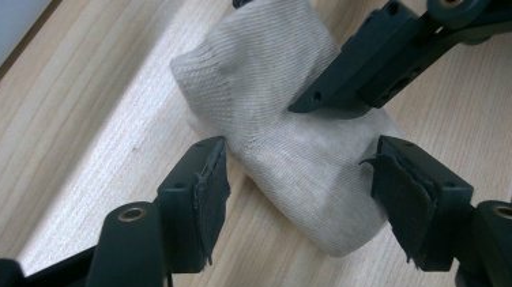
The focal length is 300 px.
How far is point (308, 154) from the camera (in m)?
0.092
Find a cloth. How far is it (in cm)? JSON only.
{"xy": [267, 51], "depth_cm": 8.0}
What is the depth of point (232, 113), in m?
0.084
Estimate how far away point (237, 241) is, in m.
0.117
